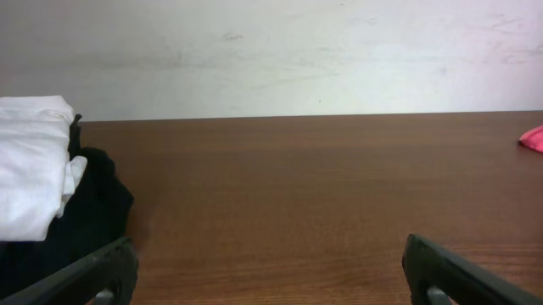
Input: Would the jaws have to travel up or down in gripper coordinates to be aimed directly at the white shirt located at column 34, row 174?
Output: Down
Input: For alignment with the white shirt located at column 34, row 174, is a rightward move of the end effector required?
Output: No
